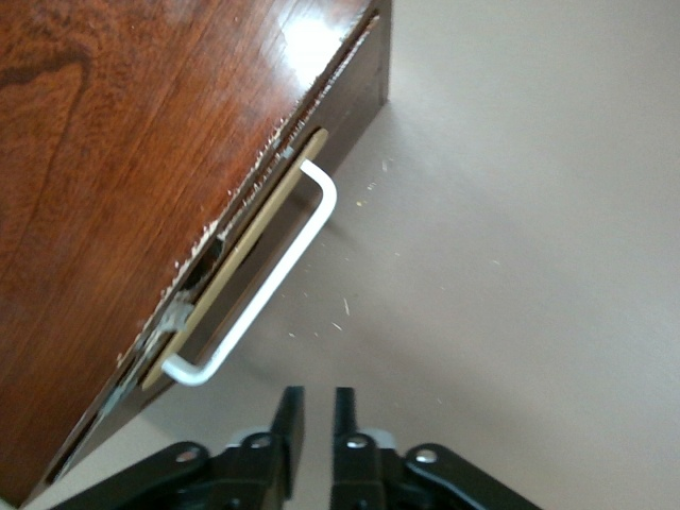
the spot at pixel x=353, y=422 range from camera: 13.8 centimetres
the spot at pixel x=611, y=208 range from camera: 37.9 centimetres
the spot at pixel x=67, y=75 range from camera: 19.8 centimetres
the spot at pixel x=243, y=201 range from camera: 20.4 centimetres
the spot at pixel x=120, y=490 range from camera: 9.8 centimetres
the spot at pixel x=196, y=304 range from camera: 23.2 centimetres
